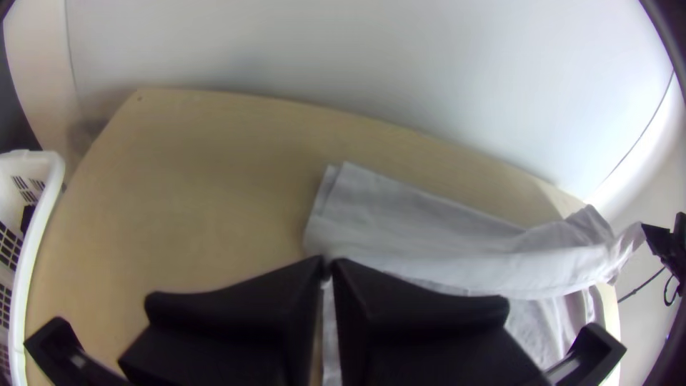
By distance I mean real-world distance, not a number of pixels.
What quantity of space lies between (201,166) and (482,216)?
1.075ft

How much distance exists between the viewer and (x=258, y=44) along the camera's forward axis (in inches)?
13.13

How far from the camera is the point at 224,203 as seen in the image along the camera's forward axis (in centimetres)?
20.4

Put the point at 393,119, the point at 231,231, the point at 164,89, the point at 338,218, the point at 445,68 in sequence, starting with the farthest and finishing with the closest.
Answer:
the point at 393,119 > the point at 445,68 > the point at 164,89 > the point at 338,218 > the point at 231,231

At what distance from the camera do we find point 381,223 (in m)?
0.226

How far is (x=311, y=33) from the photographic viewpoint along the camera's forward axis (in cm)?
32.2

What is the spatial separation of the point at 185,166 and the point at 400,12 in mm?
360

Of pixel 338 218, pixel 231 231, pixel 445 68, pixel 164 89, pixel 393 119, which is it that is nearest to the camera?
pixel 231 231

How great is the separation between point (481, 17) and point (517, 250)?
361 millimetres

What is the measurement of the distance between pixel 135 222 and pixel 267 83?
1.060ft

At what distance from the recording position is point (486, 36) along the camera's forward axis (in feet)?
0.935

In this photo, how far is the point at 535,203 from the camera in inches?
13.01

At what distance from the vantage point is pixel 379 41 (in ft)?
1.073

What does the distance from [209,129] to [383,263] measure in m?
0.227

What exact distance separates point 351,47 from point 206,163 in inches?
11.18

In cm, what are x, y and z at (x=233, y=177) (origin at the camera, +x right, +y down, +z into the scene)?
(-8.7, -1.9, 22.1)

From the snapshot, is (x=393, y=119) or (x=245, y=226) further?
(x=393, y=119)

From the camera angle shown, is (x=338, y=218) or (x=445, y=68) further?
(x=445, y=68)

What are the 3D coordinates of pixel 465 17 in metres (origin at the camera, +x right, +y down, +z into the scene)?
(0.223, -0.288, 0.267)

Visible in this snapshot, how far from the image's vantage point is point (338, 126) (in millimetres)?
296

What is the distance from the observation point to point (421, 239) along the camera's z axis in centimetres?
22.6

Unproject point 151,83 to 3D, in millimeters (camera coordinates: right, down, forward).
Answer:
(-349, -229, 362)

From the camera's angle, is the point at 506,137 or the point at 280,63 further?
the point at 506,137
